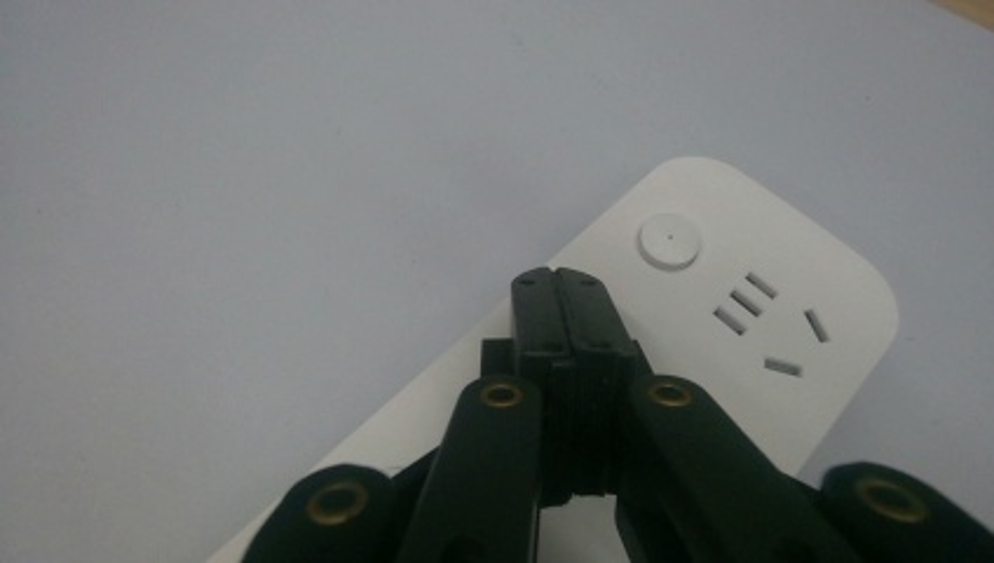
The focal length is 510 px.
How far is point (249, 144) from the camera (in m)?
0.174
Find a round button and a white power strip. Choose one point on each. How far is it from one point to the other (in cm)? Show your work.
Round button: pixel (666, 233), depth ≈ 12.1 cm
White power strip: pixel (758, 308), depth ≈ 11.4 cm
Offset in the image plane ≈ 2.5 cm
Depth offset = 12.1 - 11.4 = 0.7 cm
Distance = √(offset in the image plane² + depth offset²) = √(2.5² + 0.7²) = 2.6 cm
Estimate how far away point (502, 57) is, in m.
0.194
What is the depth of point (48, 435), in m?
0.131
